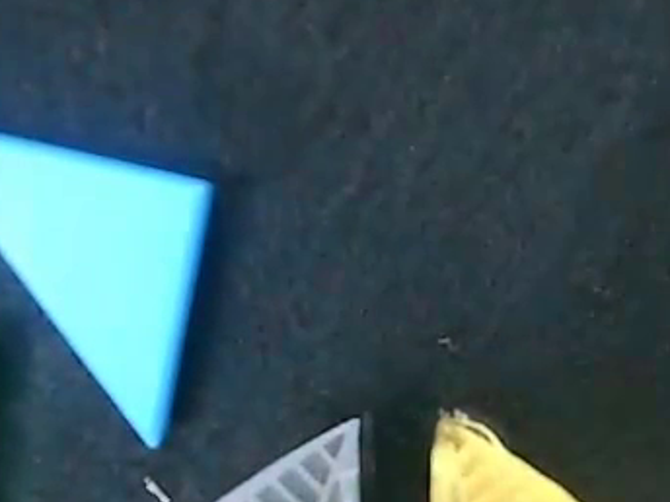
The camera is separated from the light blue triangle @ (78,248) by 11 cm.
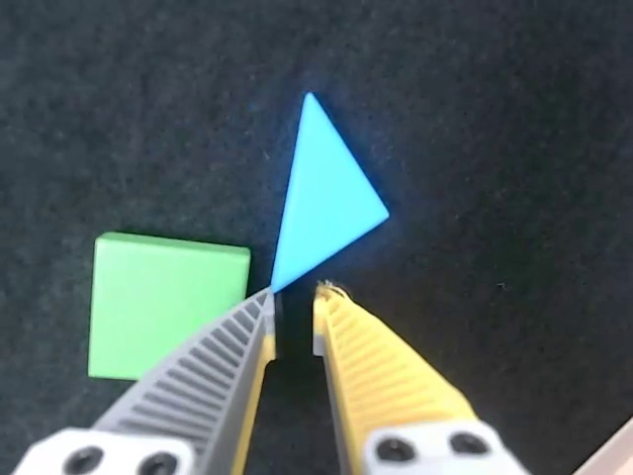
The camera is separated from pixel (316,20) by 10 cm.
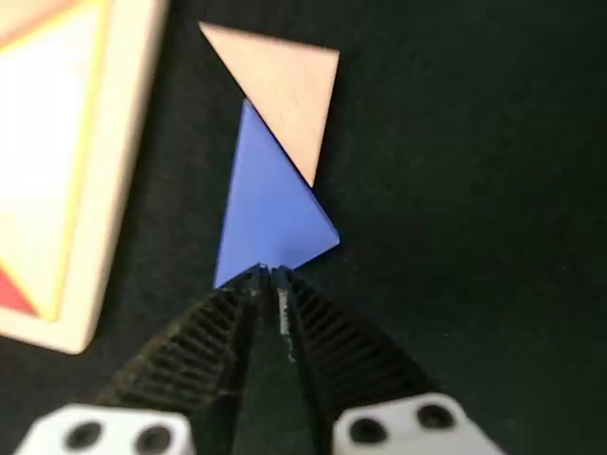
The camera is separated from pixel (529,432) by 17 cm.
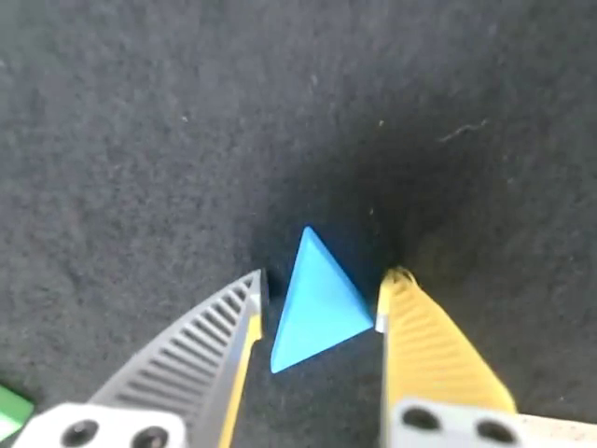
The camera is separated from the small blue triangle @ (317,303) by 11 cm.
